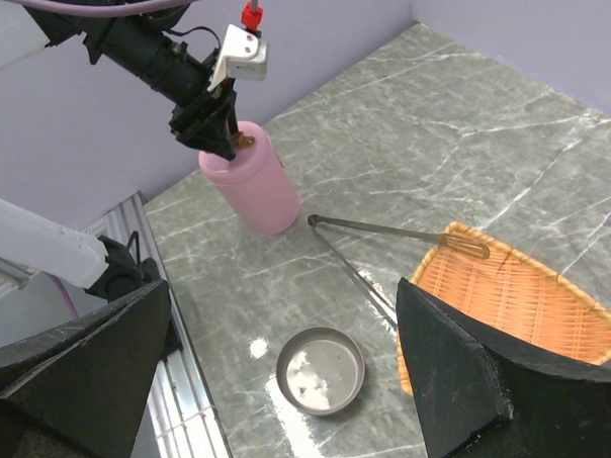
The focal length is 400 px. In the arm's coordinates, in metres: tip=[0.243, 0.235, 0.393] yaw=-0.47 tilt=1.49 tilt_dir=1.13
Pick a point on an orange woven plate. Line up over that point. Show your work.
Orange woven plate: pixel (511, 292)
Spot straight below the gripper: (406, 439)
Error right in the image ≈ 0.150 m
Error up in the image ≈ 0.153 m
Image right, in the arm's axes = (cos(yaw), sin(yaw)) = (cos(-0.47), sin(-0.47)) = (0.892, -0.453)
Image up, in the arm's axes = (-sin(yaw), cos(yaw)) = (0.453, 0.892)
Move = error right · image right + error up · image up = 0.150 · (0.892, -0.453) + 0.153 · (0.453, 0.892) = (0.203, 0.069) m
Target = tip + move = (0.243, 0.235) + (0.203, 0.069) = (0.446, 0.304) m
Distance to move = √(0.203² + 0.069²) = 0.214 m
Lined up to begin with (within 0.02 m)? 0.214 ≥ 0.02, so no
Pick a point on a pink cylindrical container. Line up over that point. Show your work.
Pink cylindrical container: pixel (254, 184)
Spot straight below the gripper: (406, 439)
Error right in the image ≈ -0.151 m
Error up in the image ≈ 0.324 m
Image right, in the arm's axes = (cos(yaw), sin(yaw)) = (cos(-0.47), sin(-0.47)) = (0.892, -0.453)
Image up, in the arm's axes = (-sin(yaw), cos(yaw)) = (0.453, 0.892)
Move = error right · image right + error up · image up = -0.151 · (0.892, -0.453) + 0.324 · (0.453, 0.892) = (0.012, 0.357) m
Target = tip + move = (0.243, 0.235) + (0.012, 0.357) = (0.255, 0.592) m
Distance to move = √(0.012² + 0.357²) = 0.357 m
Lined up to begin with (within 0.02 m)? 0.357 ≥ 0.02, so no
